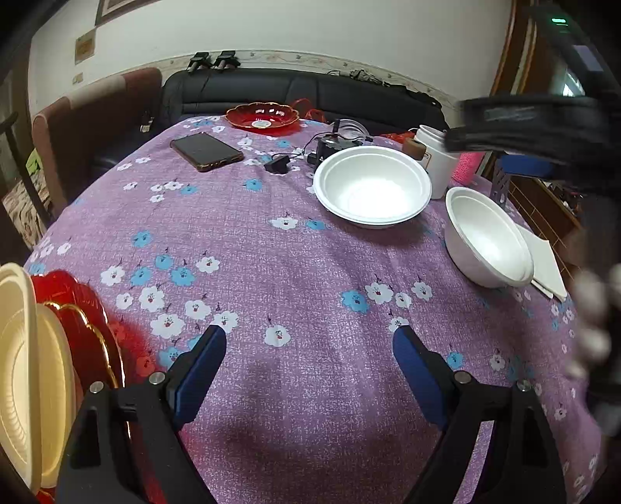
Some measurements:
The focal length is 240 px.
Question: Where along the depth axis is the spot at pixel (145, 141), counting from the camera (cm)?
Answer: 93.1

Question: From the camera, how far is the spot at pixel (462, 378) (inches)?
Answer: 2.7

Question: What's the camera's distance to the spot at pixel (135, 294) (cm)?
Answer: 15.7

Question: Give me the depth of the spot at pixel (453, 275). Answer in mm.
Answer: 233

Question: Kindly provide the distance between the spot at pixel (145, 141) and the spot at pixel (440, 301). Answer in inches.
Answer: 55.8

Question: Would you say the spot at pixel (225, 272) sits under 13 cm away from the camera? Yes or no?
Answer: No

